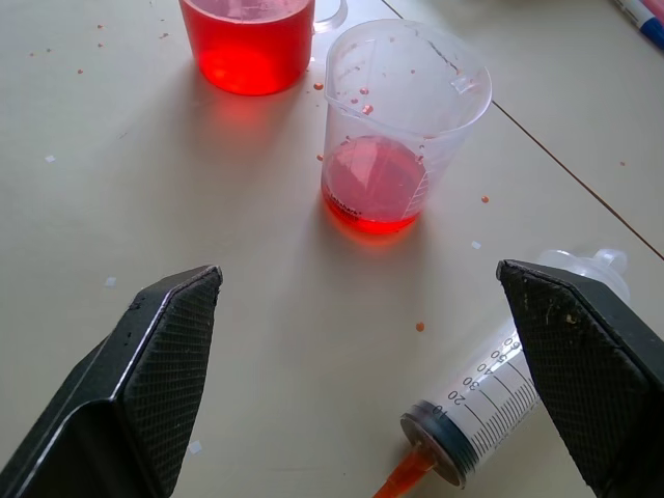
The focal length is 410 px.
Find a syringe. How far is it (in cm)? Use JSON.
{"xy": [458, 427], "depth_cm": 17.2}
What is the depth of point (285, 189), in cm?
25.9
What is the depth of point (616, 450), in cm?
6.4
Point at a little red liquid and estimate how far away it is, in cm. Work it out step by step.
Position in the image: (268, 62)
Edges: (192, 47), (310, 47)
Size in the image = 310 − 192 = 118 px
True size ≈ 8.2 cm
Depth = focal length × true size / size in the image = 410 × 8.2 / 118 = 28.5 cm
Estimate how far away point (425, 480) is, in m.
0.188
